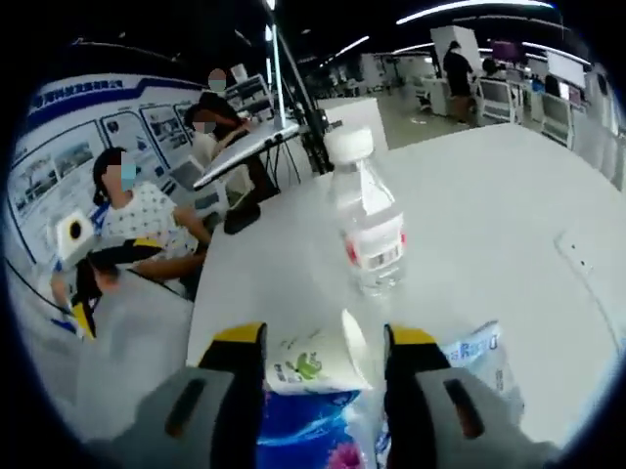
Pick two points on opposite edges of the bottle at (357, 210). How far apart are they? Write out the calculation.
Physical size ≈ 4.7 cm
Edge pixels: (336, 217), (395, 200)
Apparent size = √((395 - 336)² + (217 - 200)²) = 61 px
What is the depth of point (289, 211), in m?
0.42
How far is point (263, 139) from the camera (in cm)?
38.1
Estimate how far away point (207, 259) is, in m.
0.40
